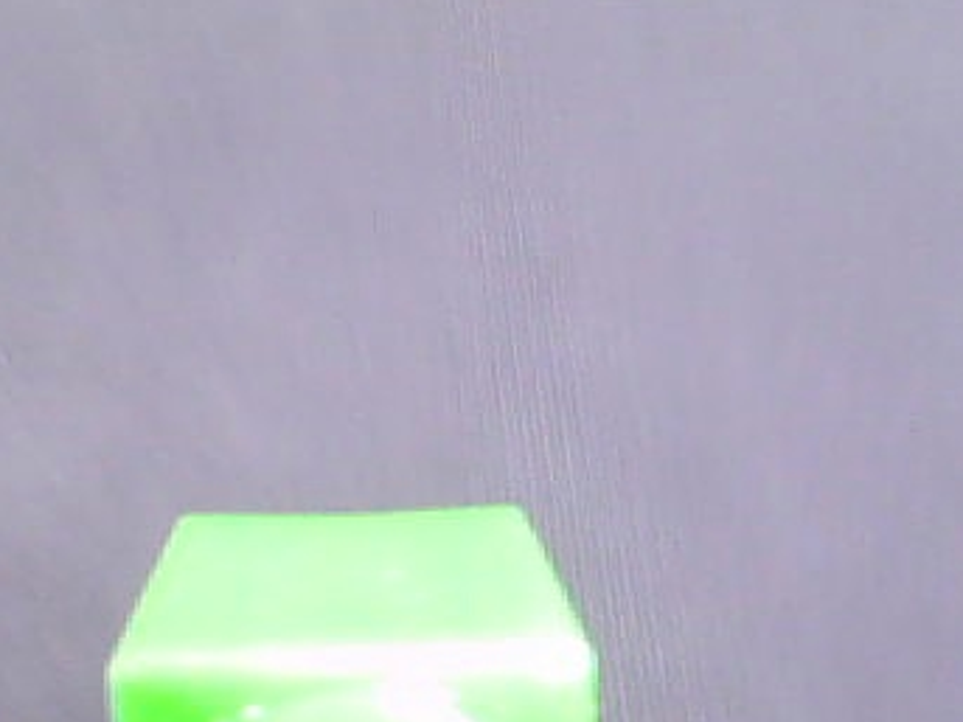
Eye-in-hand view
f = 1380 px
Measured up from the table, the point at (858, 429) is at 0.0 centimeters.
